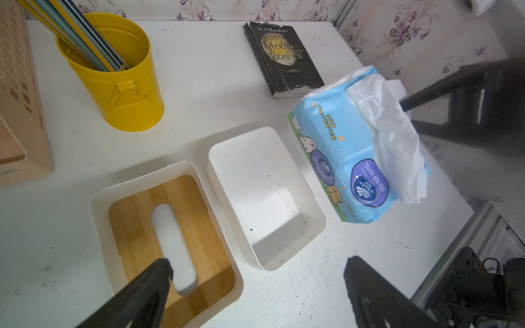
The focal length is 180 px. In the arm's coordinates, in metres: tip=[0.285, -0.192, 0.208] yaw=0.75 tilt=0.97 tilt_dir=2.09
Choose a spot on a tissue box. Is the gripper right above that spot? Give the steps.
Tissue box: at (329, 125)
Where the gripper would land: (217, 263)
Offset right in the picture ≈ 0.075 m
Offset up in the picture ≈ 0.110 m
Picture right, in the arm's axes = (cos(yaw), sin(yaw)) = (cos(0.75), sin(0.75)) = (0.732, 0.682)
Picture up, in the arm's axes = (-sin(yaw), cos(yaw)) = (-0.682, 0.732)
Move = offset right × picture right + offset up × picture up = 0.075 × (0.732, 0.682) + 0.110 × (-0.682, 0.732) = (-0.020, 0.132) m
New position = tip + move = (0.285, -0.192) + (-0.020, 0.132) = (0.265, -0.060) m
Length of the move = √((-0.020)² + 0.132²) = 0.134 m
Lined up (within 0.02 m)? 0.134 ≥ 0.02, so no
